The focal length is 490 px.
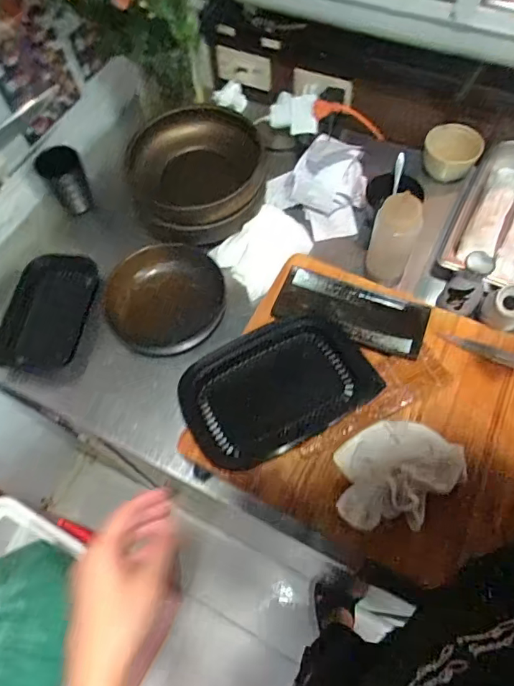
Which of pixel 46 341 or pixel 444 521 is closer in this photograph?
pixel 444 521

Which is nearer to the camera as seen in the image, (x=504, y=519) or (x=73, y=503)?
(x=504, y=519)

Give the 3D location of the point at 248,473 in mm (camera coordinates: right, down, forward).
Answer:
(-11, 174, 656)

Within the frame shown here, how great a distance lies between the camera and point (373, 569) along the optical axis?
64.5cm

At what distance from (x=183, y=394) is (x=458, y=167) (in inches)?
25.45

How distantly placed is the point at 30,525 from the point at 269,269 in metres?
0.762

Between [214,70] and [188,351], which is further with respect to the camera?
[214,70]

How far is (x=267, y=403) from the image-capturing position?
27.03 inches

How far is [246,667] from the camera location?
4.305 ft

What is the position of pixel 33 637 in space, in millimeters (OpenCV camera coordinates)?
(-348, 458, 761)

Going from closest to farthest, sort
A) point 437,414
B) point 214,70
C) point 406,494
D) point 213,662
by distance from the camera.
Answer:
1. point 406,494
2. point 437,414
3. point 214,70
4. point 213,662

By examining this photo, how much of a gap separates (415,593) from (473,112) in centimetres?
76.9

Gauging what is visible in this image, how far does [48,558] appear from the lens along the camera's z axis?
2.663ft

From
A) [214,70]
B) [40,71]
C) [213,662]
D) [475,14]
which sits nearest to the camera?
[475,14]

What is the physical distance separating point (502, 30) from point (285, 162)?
1.285ft

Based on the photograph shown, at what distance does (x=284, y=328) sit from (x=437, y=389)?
230mm

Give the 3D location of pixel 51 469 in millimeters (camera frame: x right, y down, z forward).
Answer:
(-579, 356, 1375)

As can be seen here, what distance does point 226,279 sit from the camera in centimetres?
83.8

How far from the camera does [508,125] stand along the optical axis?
2.750ft

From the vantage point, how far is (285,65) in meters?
0.999

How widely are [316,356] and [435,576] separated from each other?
1.058 feet

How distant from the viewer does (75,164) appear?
0.898m

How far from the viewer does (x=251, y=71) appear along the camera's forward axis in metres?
1.027
